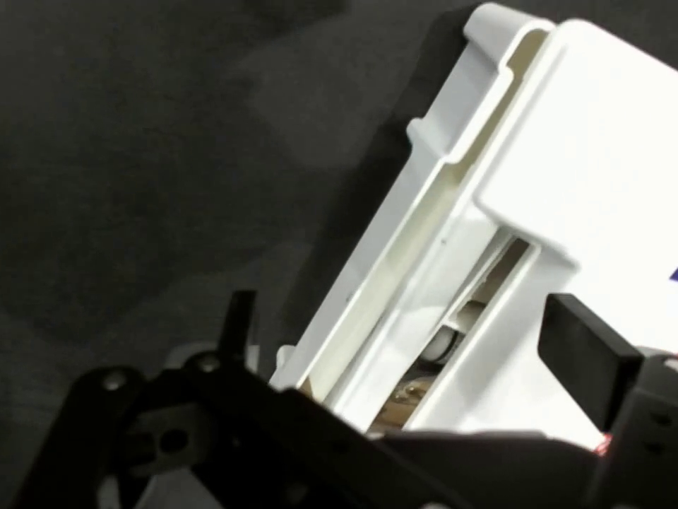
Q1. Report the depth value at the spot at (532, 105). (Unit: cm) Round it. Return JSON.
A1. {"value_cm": 15}

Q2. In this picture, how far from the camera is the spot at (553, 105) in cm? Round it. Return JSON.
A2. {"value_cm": 15}

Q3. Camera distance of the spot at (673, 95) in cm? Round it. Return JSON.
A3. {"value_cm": 15}

